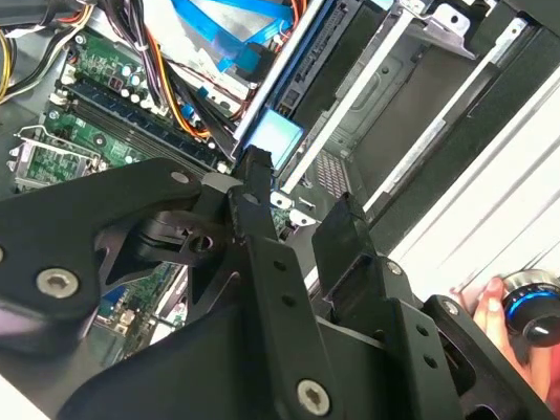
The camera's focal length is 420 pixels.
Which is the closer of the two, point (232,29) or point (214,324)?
Point (232,29) and point (214,324) differ in depth, and the closer of them is point (214,324).
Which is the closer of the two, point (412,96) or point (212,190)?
Point (412,96) and point (212,190) differ in depth, and the closer of them is point (212,190).
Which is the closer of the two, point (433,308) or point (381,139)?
Point (433,308) and point (381,139) differ in depth, and the closer of them is point (433,308).
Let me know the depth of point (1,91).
From where the picture was taken, point (1,91) is about 0.335 meters away.
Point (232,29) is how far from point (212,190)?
As the crow flies, point (212,190) to point (232,29) is 0.268 meters.
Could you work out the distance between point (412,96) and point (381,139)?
Straight-line distance, point (412,96) to point (381,139): 0.039 meters.
